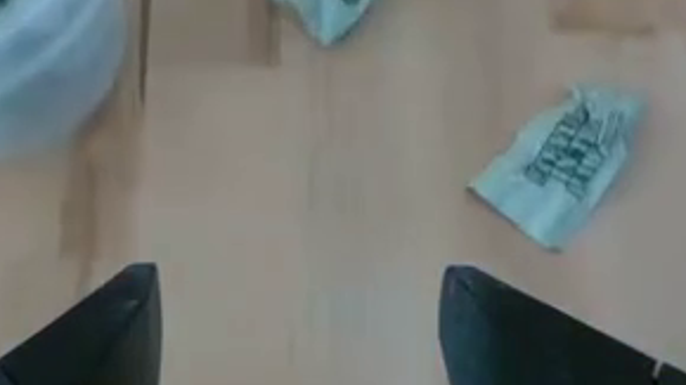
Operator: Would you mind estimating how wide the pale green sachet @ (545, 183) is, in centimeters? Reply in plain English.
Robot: From the image, the width of the pale green sachet @ (545, 183) is estimated at 2.9 cm.
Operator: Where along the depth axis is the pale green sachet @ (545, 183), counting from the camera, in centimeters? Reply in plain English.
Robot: The pale green sachet @ (545, 183) lies at roughly 22.4 cm from the camera.
